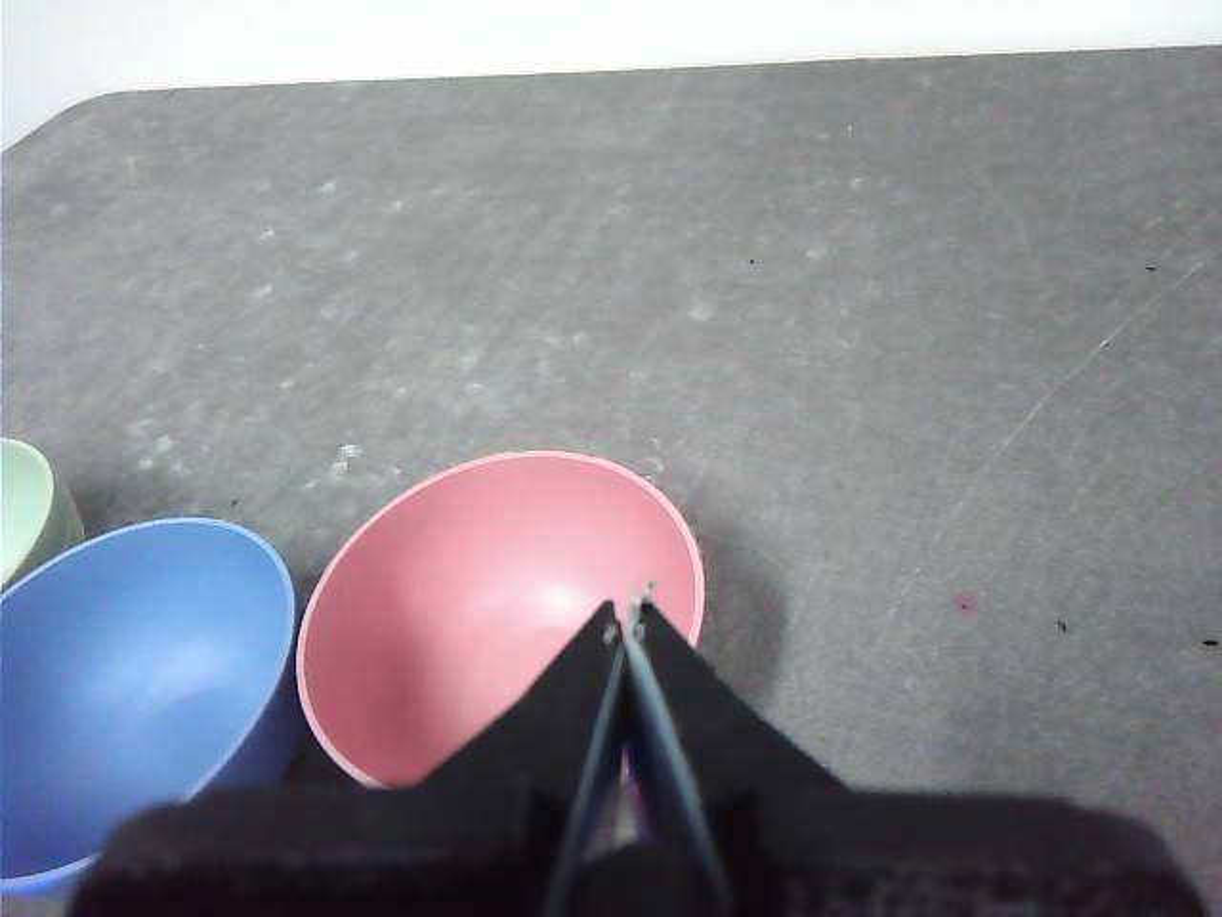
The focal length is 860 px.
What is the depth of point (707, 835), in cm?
7.3
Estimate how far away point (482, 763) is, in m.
0.083
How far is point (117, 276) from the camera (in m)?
0.657
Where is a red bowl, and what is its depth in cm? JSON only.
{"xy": [461, 591], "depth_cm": 38.0}
